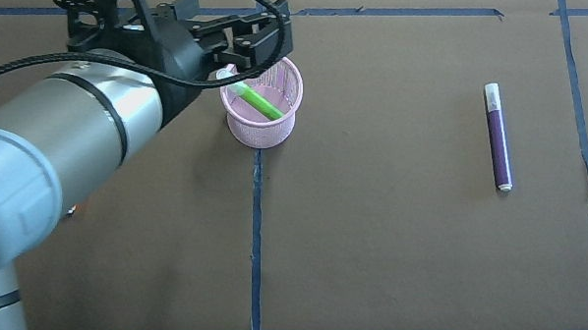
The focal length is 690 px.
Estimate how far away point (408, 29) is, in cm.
89.1
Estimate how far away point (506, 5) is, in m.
0.91
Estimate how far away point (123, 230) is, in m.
0.80
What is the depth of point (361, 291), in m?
0.77
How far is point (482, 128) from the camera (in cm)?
84.7
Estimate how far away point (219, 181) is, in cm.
82.0
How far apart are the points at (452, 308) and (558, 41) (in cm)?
37.0
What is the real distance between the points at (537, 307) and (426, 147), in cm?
21.6
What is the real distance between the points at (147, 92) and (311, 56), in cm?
44.7
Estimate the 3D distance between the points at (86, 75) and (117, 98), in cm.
2.6
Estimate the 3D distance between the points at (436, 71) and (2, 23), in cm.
55.9
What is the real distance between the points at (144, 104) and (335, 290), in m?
0.42
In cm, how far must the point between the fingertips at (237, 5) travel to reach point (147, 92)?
18.5
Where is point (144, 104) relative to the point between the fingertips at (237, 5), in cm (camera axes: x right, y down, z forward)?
-5.2, 8.6, -16.3
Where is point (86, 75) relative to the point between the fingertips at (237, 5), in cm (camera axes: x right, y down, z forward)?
-8.6, 6.7, -17.8
